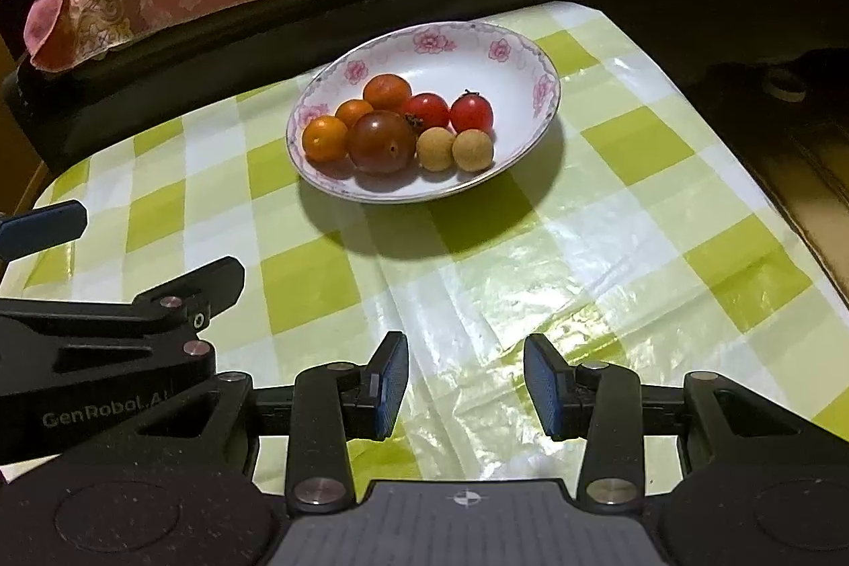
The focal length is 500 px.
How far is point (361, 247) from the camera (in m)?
0.288
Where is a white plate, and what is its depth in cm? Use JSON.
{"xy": [446, 60], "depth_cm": 37.0}
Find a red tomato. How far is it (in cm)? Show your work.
Location: (472, 112)
Edges: (450, 111), (492, 111)
Size in pixels = 492 - 450 = 42 px
Actual size ≈ 2.6 cm
Depth = focal length × actual size / size in pixels = 500 × 2.6 / 42 = 31.0 cm
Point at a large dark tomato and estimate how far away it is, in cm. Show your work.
Location: (382, 140)
Edges: (347, 142), (415, 142)
Size in pixels = 415 - 347 = 68 px
Actual size ≈ 4.1 cm
Depth = focal length × actual size / size in pixels = 500 × 4.1 / 68 = 30.1 cm
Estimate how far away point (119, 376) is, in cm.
9.1
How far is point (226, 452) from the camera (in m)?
0.064
